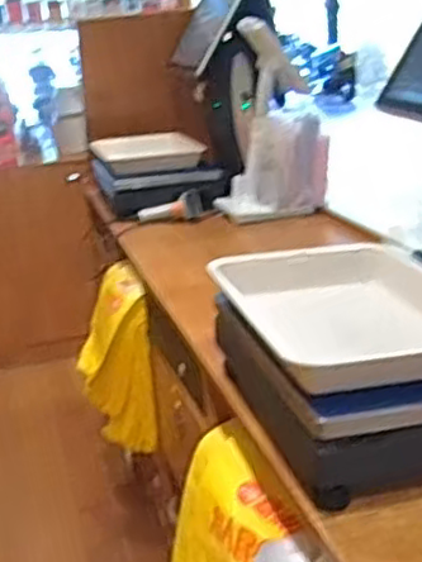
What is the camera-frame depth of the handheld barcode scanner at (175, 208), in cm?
183.4
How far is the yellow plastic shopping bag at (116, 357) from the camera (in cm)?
168.4
